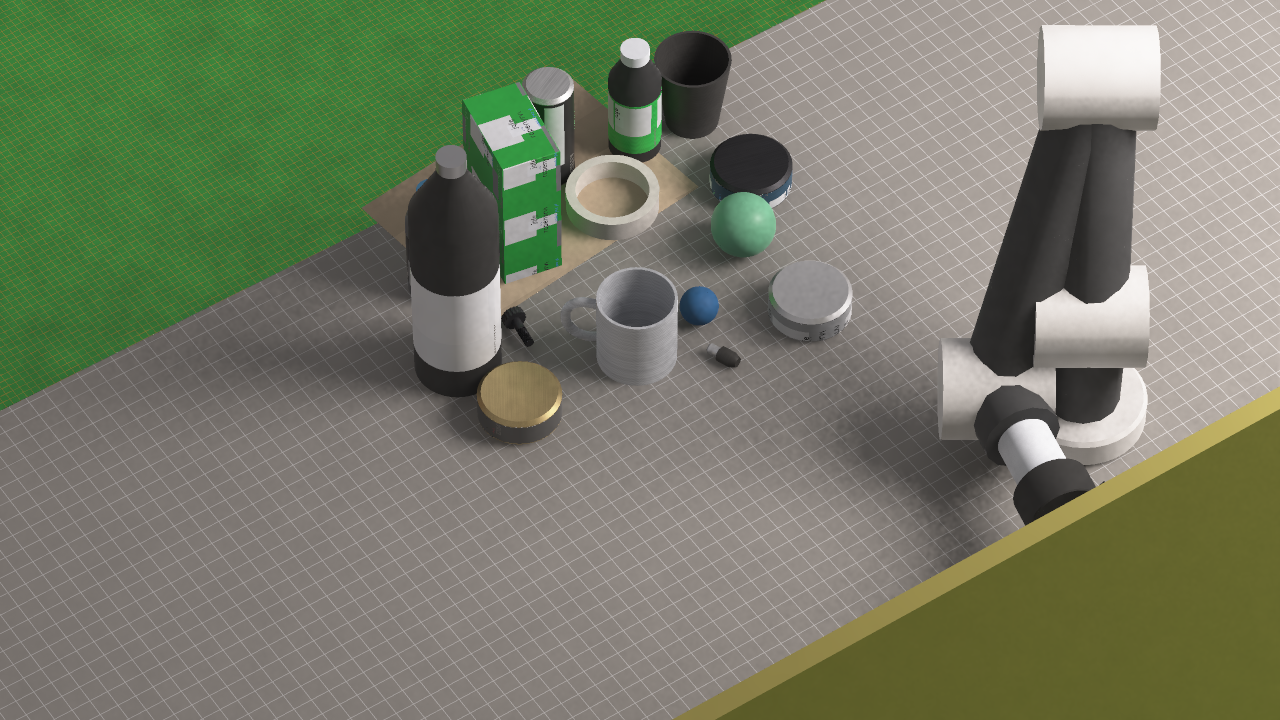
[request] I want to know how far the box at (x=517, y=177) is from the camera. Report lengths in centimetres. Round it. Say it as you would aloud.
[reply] five hundred forty-six centimetres
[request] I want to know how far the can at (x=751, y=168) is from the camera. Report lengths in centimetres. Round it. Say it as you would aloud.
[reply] five hundred sixty-three centimetres
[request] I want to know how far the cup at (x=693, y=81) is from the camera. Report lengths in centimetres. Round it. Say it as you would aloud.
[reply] five hundred seventy-two centimetres
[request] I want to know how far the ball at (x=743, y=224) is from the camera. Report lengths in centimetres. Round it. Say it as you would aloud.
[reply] five hundred fifty-five centimetres
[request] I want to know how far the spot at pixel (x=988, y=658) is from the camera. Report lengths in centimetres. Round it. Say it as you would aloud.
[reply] four hundred seventy-five centimetres
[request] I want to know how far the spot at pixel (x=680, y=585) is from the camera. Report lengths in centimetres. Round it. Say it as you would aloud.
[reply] five hundred thirty-three centimetres
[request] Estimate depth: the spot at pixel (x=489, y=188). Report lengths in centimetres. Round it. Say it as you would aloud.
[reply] five hundred fifty-one centimetres
